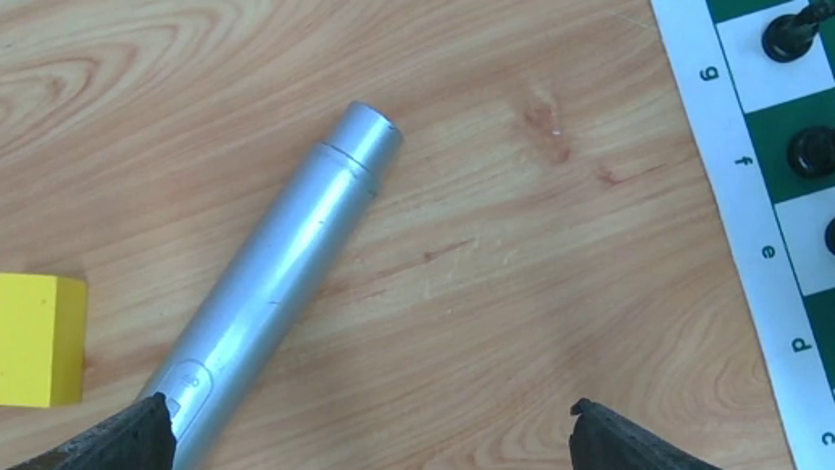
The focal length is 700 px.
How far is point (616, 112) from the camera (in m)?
0.27
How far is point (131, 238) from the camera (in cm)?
28.5
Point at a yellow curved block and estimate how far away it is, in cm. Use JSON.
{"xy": [39, 301], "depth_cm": 26.0}
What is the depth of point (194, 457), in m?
0.26
